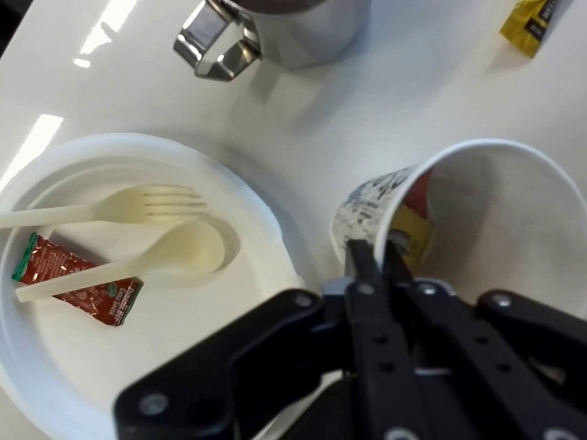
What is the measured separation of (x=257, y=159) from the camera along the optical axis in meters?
0.278

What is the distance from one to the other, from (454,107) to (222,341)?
0.701 feet

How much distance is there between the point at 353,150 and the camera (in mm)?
271

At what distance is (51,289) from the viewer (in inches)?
11.49

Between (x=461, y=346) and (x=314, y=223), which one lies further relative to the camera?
(x=314, y=223)

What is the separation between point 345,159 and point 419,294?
0.157m

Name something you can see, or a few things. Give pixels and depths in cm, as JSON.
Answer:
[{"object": "spoon", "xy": [181, 253], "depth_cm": 28.3}, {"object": "fork", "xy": [126, 206], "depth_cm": 28.0}, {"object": "red packet", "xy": [59, 263], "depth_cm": 29.0}]

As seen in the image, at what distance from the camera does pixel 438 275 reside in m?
0.262

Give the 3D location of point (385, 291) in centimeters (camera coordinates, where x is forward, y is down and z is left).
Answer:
(13.2, 2.1, -2.7)

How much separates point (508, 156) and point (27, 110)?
28.3 cm

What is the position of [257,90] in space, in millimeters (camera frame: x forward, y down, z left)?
(271, -78, 22)

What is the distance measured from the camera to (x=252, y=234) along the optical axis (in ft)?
0.885

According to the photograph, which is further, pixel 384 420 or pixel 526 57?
pixel 526 57

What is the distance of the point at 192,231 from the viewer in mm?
279

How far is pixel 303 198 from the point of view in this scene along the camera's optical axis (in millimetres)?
279

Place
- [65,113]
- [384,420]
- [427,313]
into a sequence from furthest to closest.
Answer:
1. [65,113]
2. [427,313]
3. [384,420]

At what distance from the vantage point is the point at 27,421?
0.330 m

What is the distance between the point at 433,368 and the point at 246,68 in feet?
0.703
